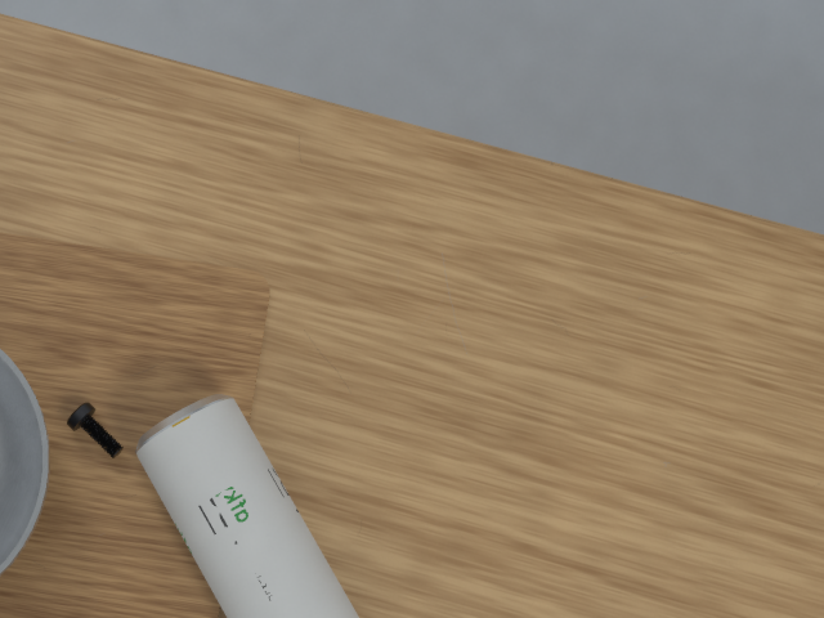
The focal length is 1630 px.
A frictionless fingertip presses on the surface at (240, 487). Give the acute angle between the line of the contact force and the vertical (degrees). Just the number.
17
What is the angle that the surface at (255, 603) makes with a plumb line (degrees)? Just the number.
63
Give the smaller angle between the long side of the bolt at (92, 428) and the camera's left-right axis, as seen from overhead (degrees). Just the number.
43
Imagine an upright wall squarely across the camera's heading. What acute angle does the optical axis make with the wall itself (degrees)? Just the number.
12
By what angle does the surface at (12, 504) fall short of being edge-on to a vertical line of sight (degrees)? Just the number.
52
